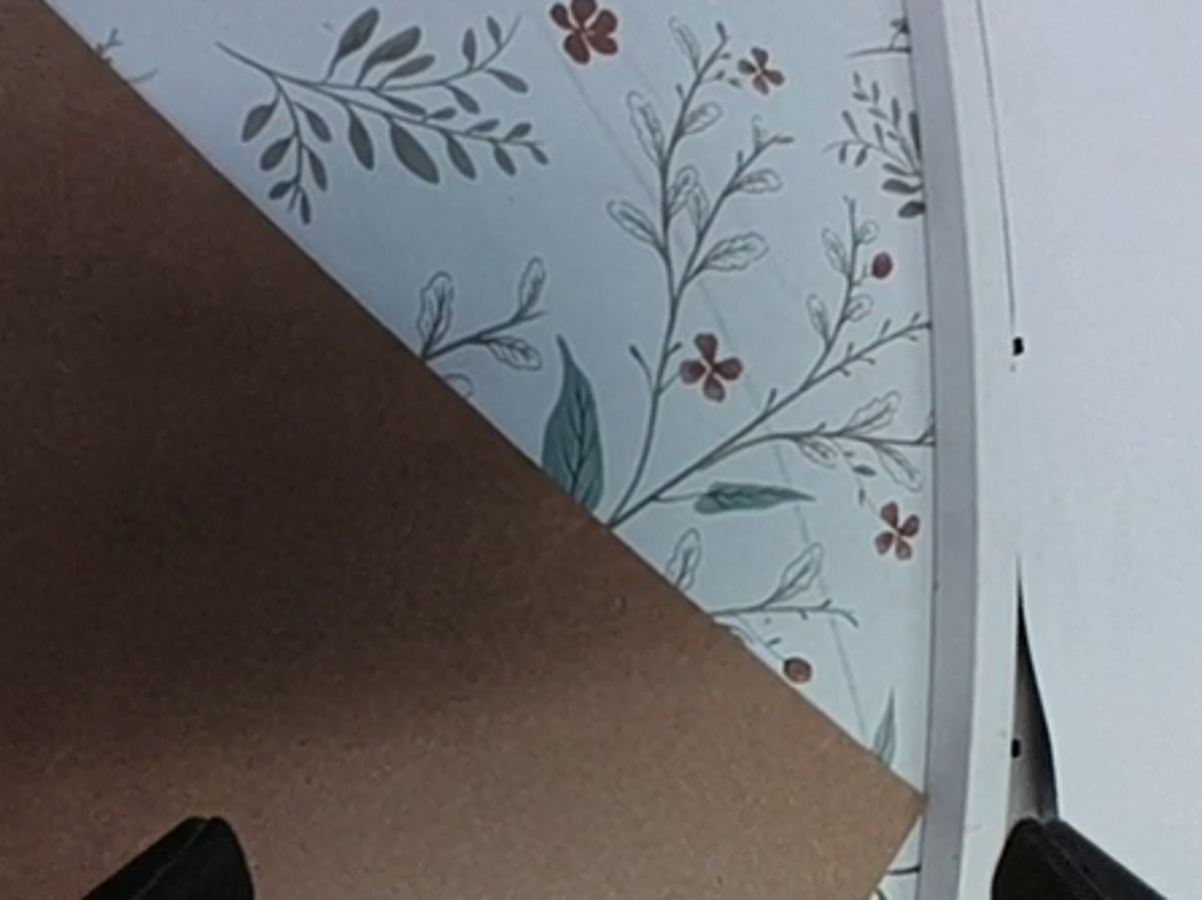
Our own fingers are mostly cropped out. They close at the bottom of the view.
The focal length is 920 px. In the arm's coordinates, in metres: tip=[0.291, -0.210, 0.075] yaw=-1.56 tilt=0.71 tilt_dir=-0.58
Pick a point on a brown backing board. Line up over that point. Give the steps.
Brown backing board: at (138, 545)
Where the gripper would land: (449, 748)
Error right in the image: about -0.056 m
Error up in the image: about 0.037 m
Image right, in the arm's axes = (cos(yaw), sin(yaw)) = (cos(-1.56), sin(-1.56)) = (0.011, -1.000)
Image up, in the arm's axes = (-sin(yaw), cos(yaw)) = (1.000, 0.011)
Move = error right * image right + error up * image up = -0.056 * (0.011, -1.000) + 0.037 * (1.000, 0.011) = (0.036, 0.056) m
Target = tip + move = (0.291, -0.210) + (0.036, 0.056) = (0.327, -0.154) m
Length of the move = sqrt(0.036^2 + 0.056^2) = 0.067 m
Lined up before moving (within 0.02 m)? 0.067 >= 0.02, so no
